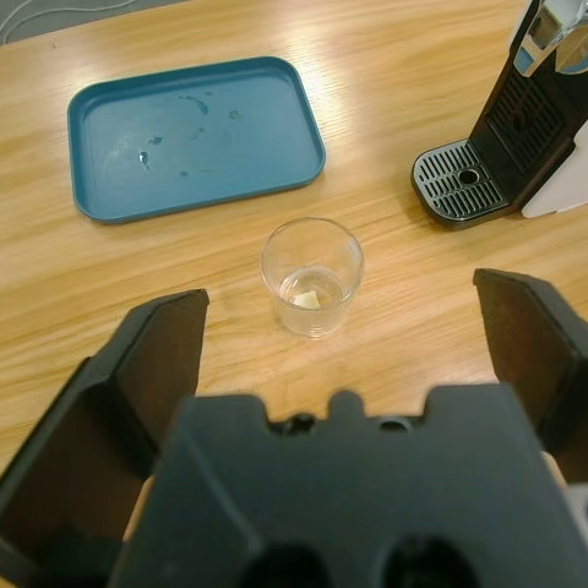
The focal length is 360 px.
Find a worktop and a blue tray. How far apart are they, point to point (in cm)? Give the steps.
Worktop: pixel (34, 282), depth ≈ 31.7 cm
Blue tray: pixel (199, 136), depth ≈ 37.3 cm
Offset in the image plane ≈ 19.8 cm
Depth offset = 37.3 − 31.7 = 5.6 cm
Straight-line distance = √(offset in the image plane² + depth offset²) = √(19.8² + 5.6²) = 20.6 cm
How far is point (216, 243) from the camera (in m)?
0.34
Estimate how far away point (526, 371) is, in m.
0.09
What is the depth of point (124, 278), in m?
0.32
